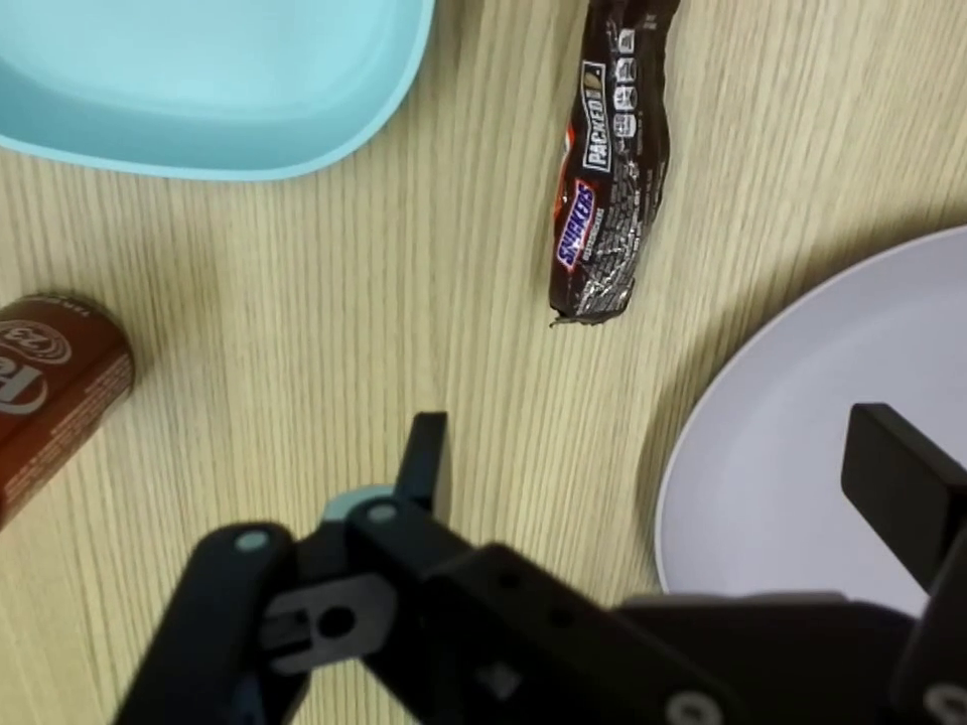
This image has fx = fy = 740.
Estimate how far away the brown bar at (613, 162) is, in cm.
26.1
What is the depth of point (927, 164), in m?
0.277
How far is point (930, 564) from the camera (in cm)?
12.7
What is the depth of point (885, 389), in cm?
31.2
